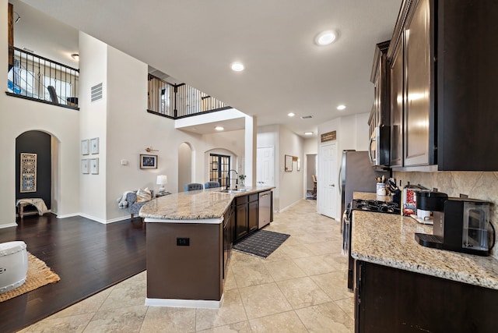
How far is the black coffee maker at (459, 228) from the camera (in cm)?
100.2
